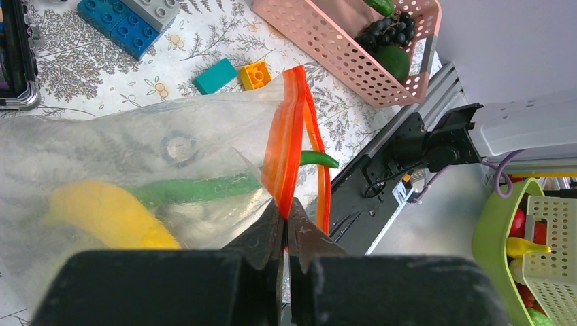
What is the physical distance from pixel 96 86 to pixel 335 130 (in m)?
0.316

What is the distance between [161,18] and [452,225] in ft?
2.145

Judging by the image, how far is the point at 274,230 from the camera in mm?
98

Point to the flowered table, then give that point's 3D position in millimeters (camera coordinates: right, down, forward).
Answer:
[205,41], at (-102, -151, 350)

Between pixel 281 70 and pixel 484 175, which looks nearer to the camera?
pixel 281 70

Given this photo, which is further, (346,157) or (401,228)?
(401,228)

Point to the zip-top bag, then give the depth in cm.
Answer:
(136, 142), 29.5 cm

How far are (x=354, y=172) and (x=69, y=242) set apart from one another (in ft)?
1.226

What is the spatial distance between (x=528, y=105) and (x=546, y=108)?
0.024m

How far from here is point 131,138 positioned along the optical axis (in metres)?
0.293

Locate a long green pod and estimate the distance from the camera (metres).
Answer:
(198, 188), 0.306 metres

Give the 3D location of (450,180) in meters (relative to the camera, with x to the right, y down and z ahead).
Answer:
(0.353, 0.033, 0.642)

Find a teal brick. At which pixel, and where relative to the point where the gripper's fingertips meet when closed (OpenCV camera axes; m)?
(213,75), offset (-0.087, -0.125, 0.192)

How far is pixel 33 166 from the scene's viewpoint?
0.254 m

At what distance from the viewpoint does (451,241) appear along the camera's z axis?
627mm

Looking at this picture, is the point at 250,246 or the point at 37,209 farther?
the point at 37,209

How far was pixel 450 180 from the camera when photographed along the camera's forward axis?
642mm

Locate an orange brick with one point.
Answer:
(255, 75)

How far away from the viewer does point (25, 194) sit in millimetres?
249

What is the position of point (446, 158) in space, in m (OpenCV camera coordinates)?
(0.229, -0.011, 0.427)

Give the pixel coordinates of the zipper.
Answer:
(291, 130)

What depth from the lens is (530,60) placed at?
588 mm

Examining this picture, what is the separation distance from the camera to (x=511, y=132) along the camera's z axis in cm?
36.4
